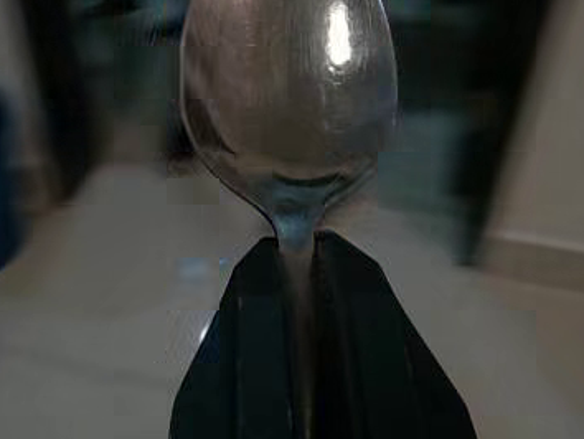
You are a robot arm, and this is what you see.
Prompt: Is the surface at (416, 354) or is the surface at (330, 55) the farther one from the camera?
Response: The surface at (330, 55)

